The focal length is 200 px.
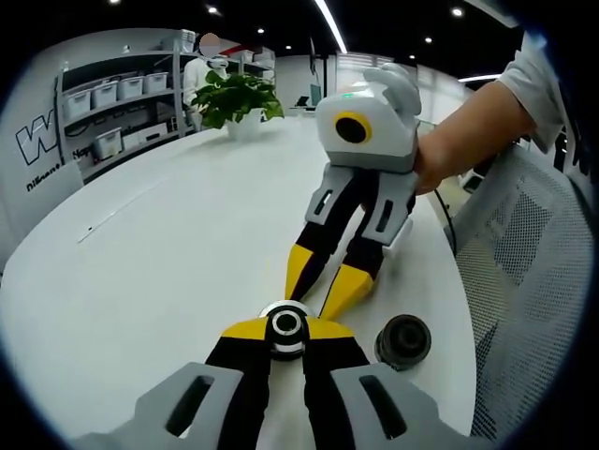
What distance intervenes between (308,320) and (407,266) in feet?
0.461

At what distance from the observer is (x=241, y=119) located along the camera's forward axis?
2.112 ft

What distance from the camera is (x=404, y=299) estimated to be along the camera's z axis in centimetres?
15.2

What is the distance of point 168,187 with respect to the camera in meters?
0.356

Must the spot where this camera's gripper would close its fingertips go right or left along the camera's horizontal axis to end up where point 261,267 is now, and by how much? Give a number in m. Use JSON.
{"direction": "left", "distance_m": 0.034}

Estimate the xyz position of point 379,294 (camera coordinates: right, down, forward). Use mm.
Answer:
(77, 60, 159)

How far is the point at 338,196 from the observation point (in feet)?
0.516

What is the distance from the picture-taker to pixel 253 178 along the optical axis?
14.50 inches

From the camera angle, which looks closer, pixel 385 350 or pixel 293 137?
pixel 385 350

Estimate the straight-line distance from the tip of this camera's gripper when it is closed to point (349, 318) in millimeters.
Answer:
50

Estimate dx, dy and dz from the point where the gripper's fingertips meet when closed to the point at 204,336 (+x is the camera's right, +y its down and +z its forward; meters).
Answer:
(-0.072, 0.024, 0.009)

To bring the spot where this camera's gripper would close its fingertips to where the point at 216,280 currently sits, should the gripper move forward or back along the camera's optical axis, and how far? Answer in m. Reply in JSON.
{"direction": "forward", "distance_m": 0.055}

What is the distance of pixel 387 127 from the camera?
10.5cm

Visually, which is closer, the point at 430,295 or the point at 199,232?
the point at 430,295

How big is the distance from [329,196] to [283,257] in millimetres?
78

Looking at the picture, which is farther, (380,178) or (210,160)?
(210,160)

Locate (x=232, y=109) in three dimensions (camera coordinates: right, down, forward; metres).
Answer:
(-0.224, -0.433, 0.608)

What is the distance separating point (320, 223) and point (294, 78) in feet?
17.334

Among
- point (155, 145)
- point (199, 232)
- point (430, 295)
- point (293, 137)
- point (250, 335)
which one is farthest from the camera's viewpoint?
point (155, 145)

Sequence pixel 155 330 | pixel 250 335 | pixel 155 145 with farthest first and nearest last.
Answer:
1. pixel 155 145
2. pixel 155 330
3. pixel 250 335

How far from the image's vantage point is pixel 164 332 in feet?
0.394

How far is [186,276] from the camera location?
6.76 inches

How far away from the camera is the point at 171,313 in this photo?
13.6cm

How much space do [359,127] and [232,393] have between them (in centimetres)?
15.2

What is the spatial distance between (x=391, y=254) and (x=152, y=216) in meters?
0.331

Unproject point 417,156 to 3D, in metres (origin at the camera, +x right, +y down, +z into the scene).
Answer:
(0.122, -0.070, 0.158)

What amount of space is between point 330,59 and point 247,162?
5.391 m
